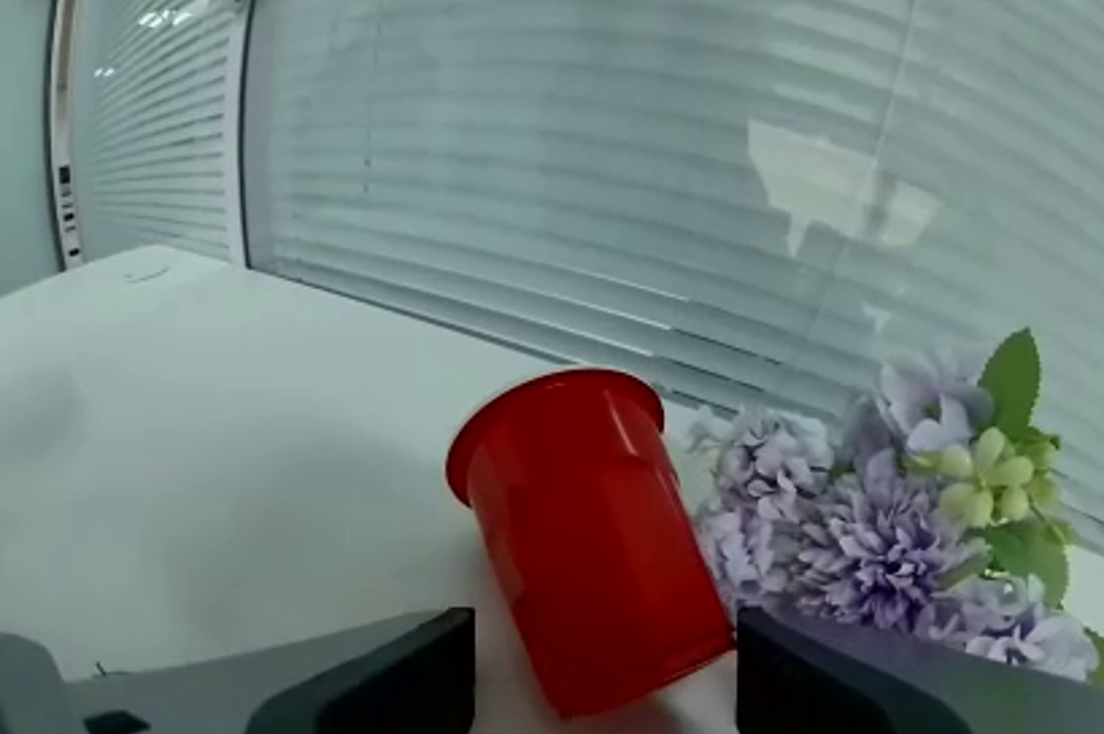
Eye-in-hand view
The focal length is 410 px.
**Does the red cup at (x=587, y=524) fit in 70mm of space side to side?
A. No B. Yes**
B. Yes

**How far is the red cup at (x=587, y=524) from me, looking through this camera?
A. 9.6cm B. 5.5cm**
A. 9.6cm

